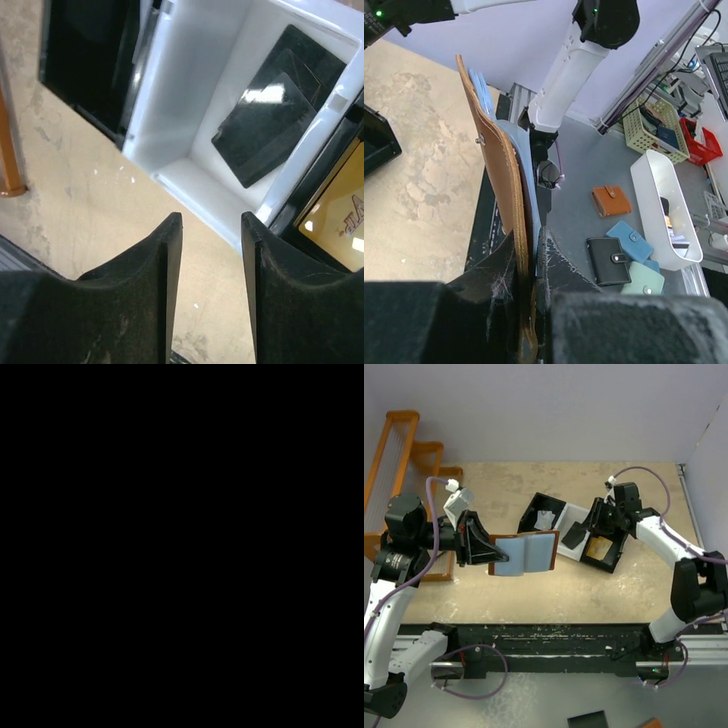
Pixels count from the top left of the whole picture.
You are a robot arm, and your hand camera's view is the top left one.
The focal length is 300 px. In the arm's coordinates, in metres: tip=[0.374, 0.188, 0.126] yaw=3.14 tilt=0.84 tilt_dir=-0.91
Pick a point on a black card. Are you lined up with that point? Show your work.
Black card: at (276, 118)
Where the gripper would land if it went straight down: (289, 175)
Error right in the image ≈ -0.012 m
Error up in the image ≈ 0.045 m
Image right, in the arm's axes = (cos(yaw), sin(yaw)) = (cos(3.14), sin(3.14)) = (-1.000, 0.002)
Image up, in the arm's axes = (-sin(yaw), cos(yaw)) = (-0.002, -1.000)
Move = error right × image right + error up × image up = -0.012 × (-1.000, 0.002) + 0.045 × (-0.002, -1.000) = (0.012, -0.045) m
New position = tip + move = (0.374, 0.188) + (0.012, -0.045) = (0.386, 0.143) m
Distance to move = √(0.012² + (-0.045)²) = 0.047 m
Lined up (within 0.02 m)? 0.047 ≥ 0.02, so no
